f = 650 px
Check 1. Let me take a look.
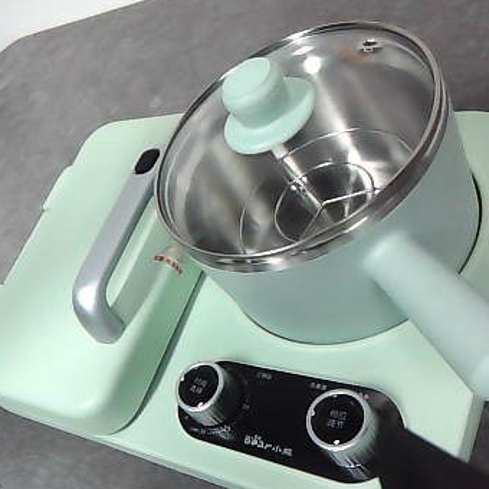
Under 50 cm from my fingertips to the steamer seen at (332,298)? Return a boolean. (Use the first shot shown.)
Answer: true
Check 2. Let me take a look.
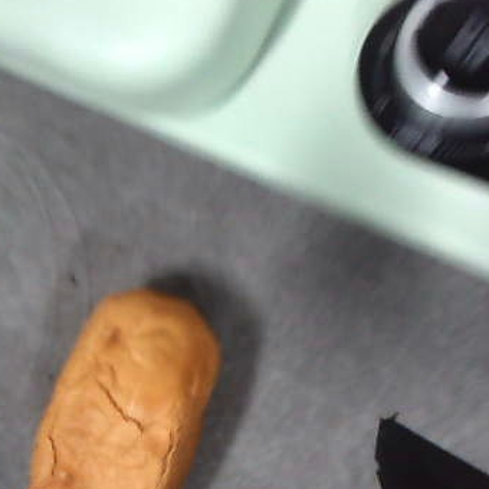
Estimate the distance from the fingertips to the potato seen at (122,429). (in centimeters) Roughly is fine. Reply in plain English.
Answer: Looks like 8 cm.
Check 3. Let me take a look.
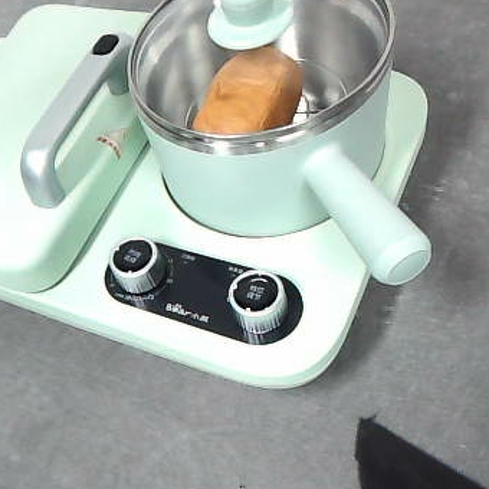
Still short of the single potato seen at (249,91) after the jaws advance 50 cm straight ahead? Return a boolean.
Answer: false
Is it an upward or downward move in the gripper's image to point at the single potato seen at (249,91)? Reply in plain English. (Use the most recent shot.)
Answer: Up from the camera's view.
